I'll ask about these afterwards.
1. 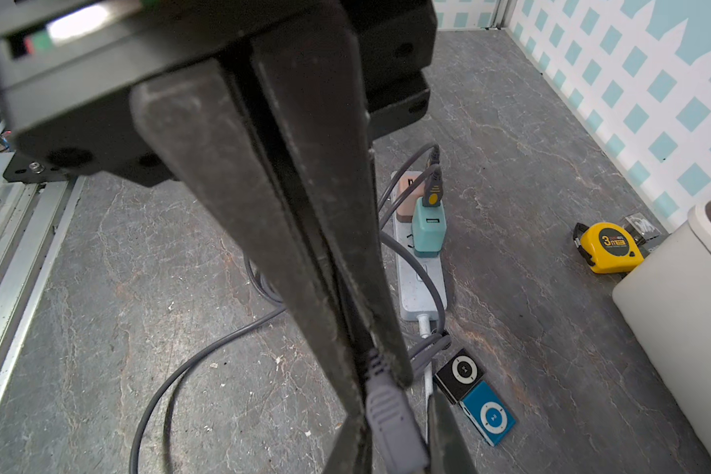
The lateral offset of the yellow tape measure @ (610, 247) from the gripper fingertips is 9.5 inches to the right.
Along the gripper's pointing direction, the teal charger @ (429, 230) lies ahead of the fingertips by 8.6 inches.
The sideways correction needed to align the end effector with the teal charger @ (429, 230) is 1.3 inches to the right.
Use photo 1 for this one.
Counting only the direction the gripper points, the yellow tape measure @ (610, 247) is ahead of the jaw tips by 10.6 inches.
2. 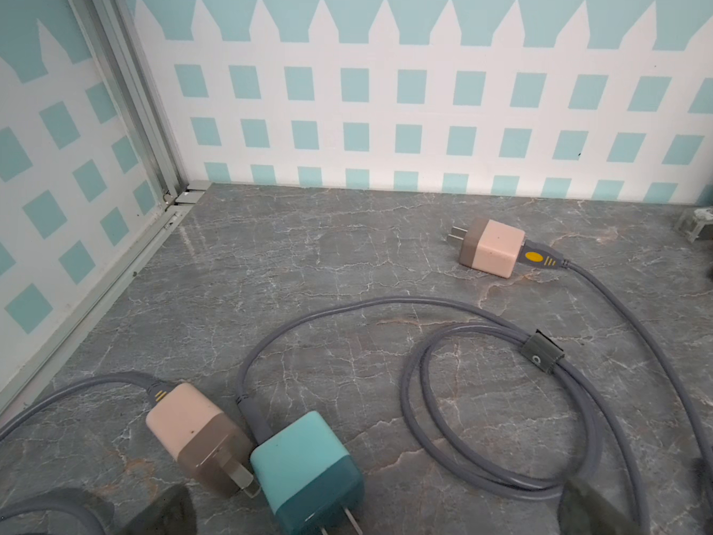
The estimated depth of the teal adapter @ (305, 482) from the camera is 6.5 inches.
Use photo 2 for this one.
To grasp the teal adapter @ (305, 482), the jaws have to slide left.
